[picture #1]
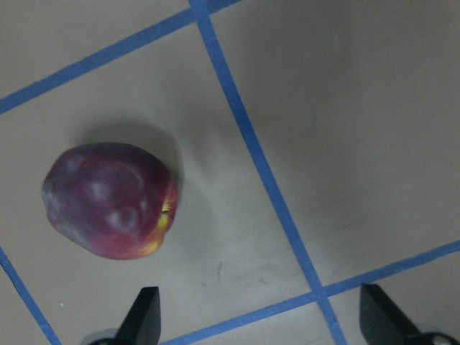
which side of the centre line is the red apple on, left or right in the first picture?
left

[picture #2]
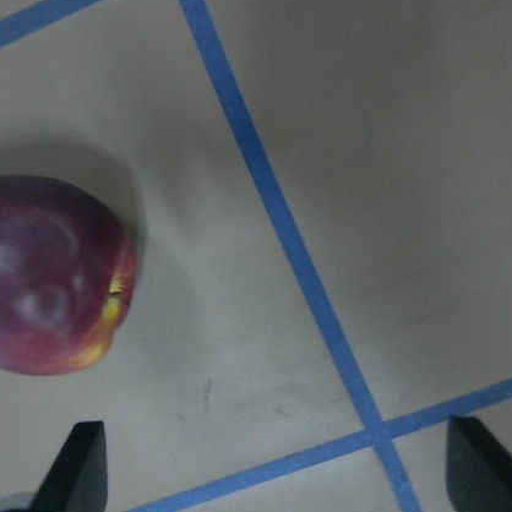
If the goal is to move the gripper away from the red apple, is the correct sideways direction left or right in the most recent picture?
right

